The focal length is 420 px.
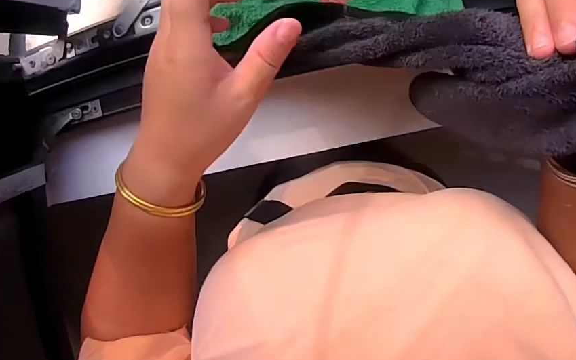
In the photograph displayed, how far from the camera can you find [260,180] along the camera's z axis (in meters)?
0.699

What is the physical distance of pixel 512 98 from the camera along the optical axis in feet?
0.560

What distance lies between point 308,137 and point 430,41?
0.274 metres

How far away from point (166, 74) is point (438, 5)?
263mm

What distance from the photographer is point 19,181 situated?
41.0 centimetres

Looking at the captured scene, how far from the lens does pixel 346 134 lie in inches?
18.69

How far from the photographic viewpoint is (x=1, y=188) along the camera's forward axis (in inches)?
15.04

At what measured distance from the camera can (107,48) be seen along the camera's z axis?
41.3 cm

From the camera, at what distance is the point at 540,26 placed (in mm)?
155

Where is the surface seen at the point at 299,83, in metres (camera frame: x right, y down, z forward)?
(0.015, -0.126, 0.536)

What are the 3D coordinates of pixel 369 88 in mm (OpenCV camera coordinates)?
(103, -116, 516)

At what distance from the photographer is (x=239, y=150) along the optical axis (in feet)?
1.575

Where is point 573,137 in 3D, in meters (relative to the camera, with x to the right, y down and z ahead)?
(0.130, -0.017, 0.158)

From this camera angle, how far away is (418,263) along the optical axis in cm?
24.4
